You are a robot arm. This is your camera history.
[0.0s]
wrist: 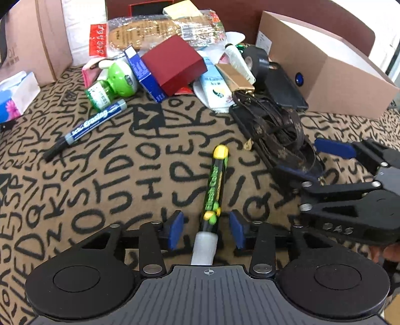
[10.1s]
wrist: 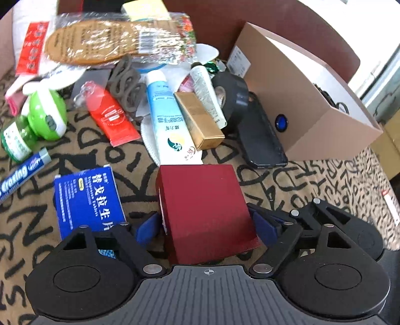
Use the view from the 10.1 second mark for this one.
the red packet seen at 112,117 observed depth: 0.189m
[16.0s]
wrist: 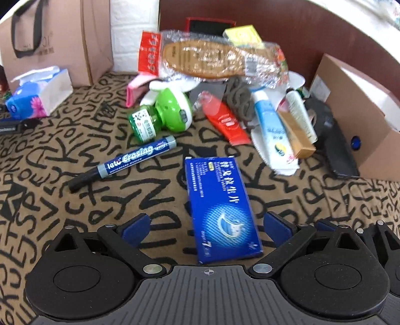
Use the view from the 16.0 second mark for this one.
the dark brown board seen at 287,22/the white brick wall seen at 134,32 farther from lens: the white brick wall
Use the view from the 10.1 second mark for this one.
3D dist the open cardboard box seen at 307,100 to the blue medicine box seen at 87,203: 0.258m
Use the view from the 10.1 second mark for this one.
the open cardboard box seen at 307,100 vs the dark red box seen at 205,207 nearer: the dark red box
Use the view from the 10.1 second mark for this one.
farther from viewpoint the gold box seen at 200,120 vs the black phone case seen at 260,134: the black phone case
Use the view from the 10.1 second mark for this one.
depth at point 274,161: 0.230m
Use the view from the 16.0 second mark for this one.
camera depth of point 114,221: 0.165m
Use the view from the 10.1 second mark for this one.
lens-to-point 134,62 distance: 0.215m
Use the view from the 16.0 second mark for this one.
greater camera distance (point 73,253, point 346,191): point 346,191
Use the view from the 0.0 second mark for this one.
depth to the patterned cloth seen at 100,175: 0.184m
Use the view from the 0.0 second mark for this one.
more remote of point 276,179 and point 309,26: point 309,26
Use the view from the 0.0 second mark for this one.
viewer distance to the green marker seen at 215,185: 0.171m
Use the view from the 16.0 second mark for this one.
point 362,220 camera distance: 0.196m
